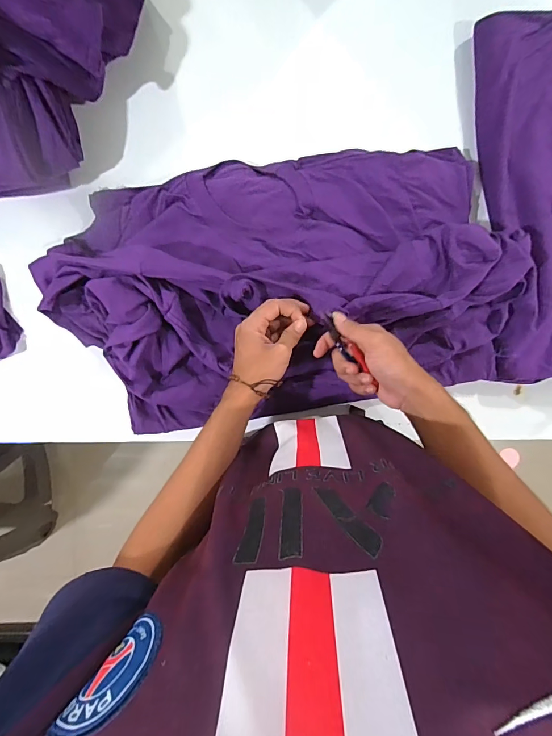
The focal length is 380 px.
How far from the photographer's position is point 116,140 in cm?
55.5

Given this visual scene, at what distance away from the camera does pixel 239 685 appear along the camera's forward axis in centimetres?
17.2

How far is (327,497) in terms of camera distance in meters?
0.30

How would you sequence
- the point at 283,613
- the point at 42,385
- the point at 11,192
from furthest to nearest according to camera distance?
1. the point at 42,385
2. the point at 11,192
3. the point at 283,613

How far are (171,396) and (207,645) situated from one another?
14.55 inches

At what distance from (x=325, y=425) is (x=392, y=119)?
1.610 ft

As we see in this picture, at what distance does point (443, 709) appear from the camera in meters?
0.16

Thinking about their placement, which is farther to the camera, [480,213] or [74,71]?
[480,213]

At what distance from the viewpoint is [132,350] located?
496 millimetres

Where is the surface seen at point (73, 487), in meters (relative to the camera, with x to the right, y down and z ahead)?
(-0.751, 0.444, 1.400)

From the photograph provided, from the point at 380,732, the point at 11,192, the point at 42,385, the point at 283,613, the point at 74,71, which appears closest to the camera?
the point at 380,732

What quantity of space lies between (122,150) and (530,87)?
598mm

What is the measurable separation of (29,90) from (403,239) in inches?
20.01

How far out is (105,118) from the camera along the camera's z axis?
1.792 ft

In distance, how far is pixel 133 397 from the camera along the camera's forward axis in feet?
1.71

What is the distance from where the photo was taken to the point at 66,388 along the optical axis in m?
1.13

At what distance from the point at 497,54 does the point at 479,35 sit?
0.04 meters

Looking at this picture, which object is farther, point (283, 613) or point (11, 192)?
point (11, 192)

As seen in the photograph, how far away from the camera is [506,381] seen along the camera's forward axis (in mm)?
551

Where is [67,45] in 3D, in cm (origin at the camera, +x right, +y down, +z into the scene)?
(-25.2, -38.9, 45.5)

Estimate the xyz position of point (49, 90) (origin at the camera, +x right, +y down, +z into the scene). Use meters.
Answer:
(-0.283, -0.347, 0.471)

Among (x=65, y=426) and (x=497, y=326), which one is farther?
(x=65, y=426)

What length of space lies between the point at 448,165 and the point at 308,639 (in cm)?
58.6
